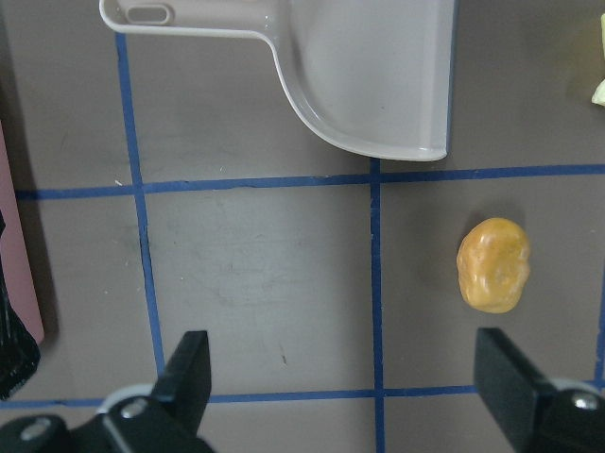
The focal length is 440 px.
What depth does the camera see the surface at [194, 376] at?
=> Approx. 0.124 meters
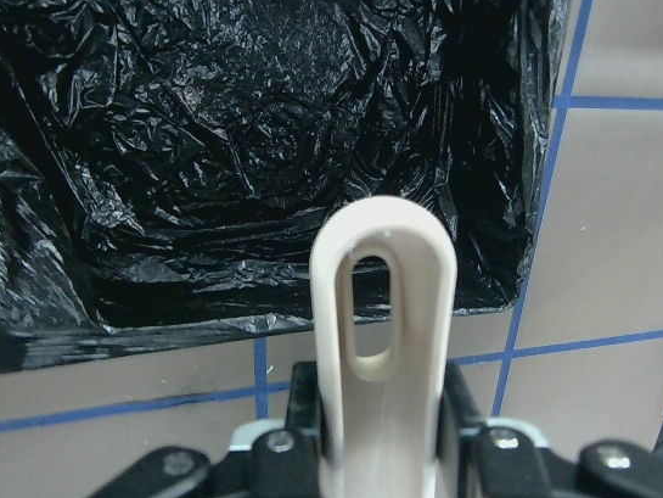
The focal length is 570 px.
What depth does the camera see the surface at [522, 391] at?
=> Approx. 0.570 meters
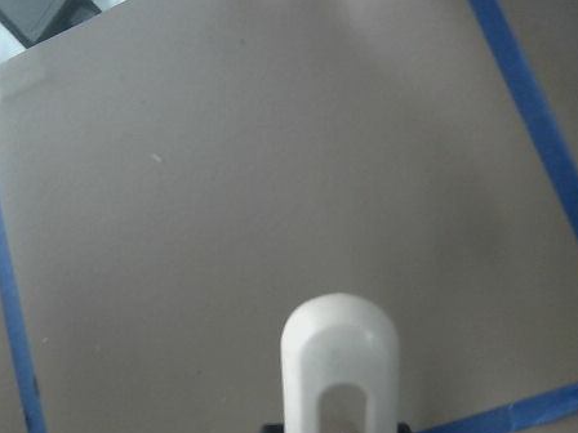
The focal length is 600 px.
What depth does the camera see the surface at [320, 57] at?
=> Approx. 0.266 meters
